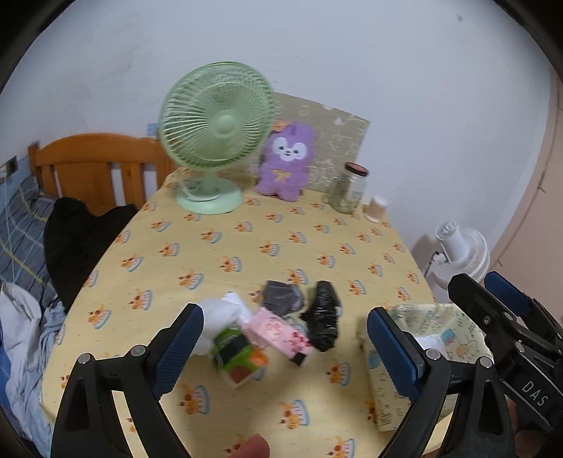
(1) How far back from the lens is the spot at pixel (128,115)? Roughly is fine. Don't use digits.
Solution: four hundred seventy millimetres
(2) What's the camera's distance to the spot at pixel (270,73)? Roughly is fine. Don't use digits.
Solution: four hundred fifty-three millimetres
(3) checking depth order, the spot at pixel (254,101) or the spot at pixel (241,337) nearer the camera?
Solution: the spot at pixel (241,337)
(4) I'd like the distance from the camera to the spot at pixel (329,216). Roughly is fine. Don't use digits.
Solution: five hundred eighty millimetres
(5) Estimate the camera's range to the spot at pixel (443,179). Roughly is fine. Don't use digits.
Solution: six hundred forty-three millimetres
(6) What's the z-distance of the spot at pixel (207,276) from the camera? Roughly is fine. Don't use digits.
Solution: three hundred thirty millimetres
